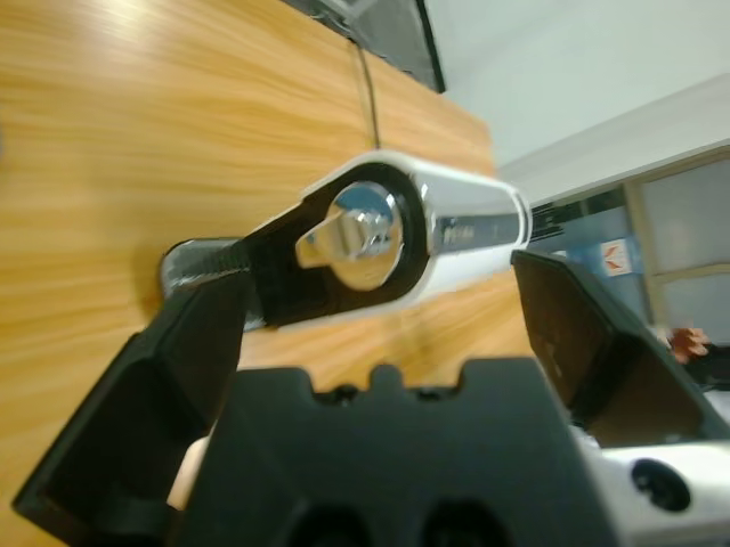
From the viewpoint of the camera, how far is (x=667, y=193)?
6.215 ft

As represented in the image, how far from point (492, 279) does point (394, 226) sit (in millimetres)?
697

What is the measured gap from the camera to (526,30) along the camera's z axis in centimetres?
204.4

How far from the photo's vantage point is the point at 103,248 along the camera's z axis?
0.819 ft

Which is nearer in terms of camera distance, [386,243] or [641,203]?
[386,243]

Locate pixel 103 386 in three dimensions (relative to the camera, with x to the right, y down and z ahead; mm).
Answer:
(-52, 18, 65)

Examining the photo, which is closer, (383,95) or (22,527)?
(22,527)

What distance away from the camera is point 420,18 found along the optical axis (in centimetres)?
240.9

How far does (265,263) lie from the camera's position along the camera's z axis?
0.296m

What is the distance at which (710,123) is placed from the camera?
1619 millimetres

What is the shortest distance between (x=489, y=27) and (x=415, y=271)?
2704 millimetres

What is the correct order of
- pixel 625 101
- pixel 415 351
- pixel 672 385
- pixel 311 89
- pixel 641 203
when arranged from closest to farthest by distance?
pixel 672 385 < pixel 311 89 < pixel 415 351 < pixel 625 101 < pixel 641 203

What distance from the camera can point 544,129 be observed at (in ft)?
6.769

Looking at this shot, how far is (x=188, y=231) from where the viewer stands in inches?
11.80

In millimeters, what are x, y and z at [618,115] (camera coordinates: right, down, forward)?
(1352, -989, 1838)

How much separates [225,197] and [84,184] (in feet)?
0.361

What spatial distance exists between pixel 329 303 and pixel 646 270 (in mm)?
2382
